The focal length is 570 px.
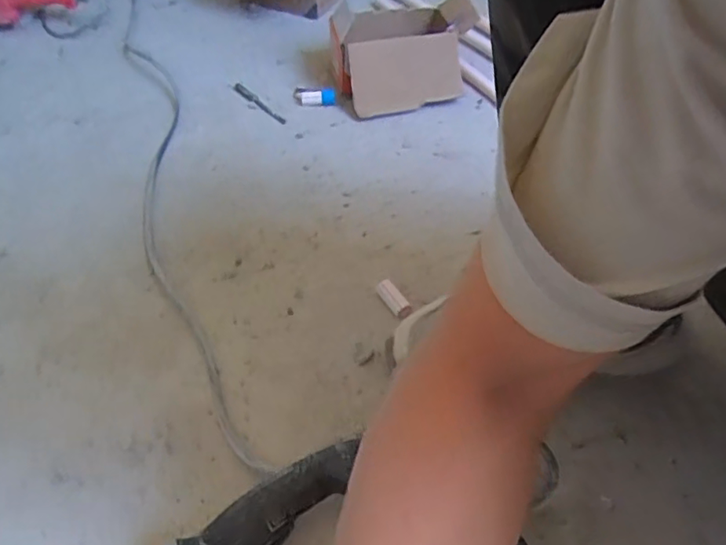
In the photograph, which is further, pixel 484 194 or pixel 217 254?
pixel 484 194

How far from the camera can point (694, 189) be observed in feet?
0.65

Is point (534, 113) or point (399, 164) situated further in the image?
point (399, 164)

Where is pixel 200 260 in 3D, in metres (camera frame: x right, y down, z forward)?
(-0.196, -0.015, 0.681)

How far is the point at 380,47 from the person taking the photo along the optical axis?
84.4cm

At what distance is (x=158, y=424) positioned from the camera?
21.73 inches

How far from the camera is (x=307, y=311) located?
2.109 feet

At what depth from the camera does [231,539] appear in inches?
16.89

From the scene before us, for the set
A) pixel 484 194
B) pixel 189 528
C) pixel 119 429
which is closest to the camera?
pixel 189 528

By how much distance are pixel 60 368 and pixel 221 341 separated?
0.566 ft

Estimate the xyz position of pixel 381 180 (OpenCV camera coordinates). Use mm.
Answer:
(24, -127, 788)

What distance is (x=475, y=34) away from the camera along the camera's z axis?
915 millimetres

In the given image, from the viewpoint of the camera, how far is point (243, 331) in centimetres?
62.2

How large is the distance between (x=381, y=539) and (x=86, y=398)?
1.428ft

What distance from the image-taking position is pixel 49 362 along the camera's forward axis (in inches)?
23.61

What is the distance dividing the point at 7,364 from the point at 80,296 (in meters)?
0.11

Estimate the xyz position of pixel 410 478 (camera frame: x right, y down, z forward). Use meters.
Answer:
(0.021, 0.092, 0.257)

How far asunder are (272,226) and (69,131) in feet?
1.35

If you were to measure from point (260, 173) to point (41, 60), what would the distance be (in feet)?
1.98

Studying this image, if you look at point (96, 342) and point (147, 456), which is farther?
point (96, 342)

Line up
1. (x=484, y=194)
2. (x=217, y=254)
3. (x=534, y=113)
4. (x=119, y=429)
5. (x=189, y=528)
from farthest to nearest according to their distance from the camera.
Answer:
(x=484, y=194), (x=217, y=254), (x=119, y=429), (x=189, y=528), (x=534, y=113)

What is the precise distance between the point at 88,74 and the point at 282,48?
1.117 feet

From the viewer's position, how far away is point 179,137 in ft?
2.71
